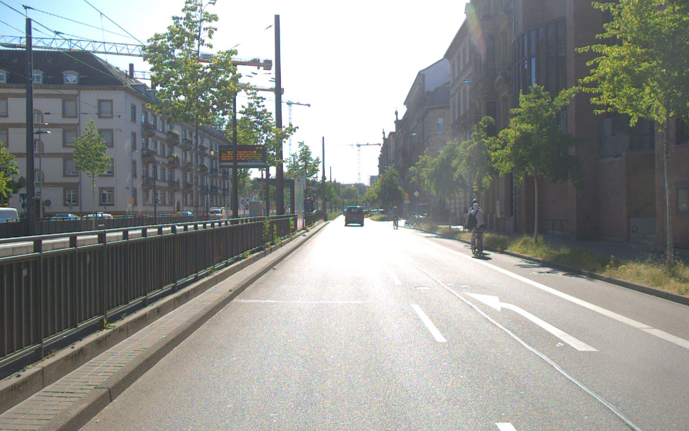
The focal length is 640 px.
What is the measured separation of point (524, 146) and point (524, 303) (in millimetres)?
13435

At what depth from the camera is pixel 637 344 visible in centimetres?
769

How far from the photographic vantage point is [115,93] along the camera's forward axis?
240ft

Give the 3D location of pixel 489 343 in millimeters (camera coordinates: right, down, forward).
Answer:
(1708, 1434, 7498)

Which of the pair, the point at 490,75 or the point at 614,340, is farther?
the point at 490,75

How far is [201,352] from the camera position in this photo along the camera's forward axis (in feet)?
22.4

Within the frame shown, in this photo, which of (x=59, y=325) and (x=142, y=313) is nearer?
(x=59, y=325)

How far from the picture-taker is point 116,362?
587 cm

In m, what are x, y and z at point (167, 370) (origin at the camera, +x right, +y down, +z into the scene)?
(-1.68, 1.40, 6.08)

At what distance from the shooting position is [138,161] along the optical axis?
253 ft

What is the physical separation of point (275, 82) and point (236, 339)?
22.4 meters

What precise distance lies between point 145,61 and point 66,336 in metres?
8.74

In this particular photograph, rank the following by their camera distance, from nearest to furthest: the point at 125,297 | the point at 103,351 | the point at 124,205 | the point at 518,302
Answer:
the point at 103,351 < the point at 125,297 < the point at 518,302 < the point at 124,205

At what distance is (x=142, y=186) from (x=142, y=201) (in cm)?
184

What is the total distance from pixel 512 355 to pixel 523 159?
1768 centimetres

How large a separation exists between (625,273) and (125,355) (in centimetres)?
1202

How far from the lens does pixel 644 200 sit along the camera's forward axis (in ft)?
75.2

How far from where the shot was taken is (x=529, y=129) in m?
22.1

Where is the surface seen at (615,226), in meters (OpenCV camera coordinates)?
(11.29, 0.43, 26.50)

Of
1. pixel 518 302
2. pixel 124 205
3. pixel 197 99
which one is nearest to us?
pixel 518 302

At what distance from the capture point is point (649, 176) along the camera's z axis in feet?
74.9

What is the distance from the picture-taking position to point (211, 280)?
36.9 ft

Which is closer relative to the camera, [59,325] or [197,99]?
[59,325]
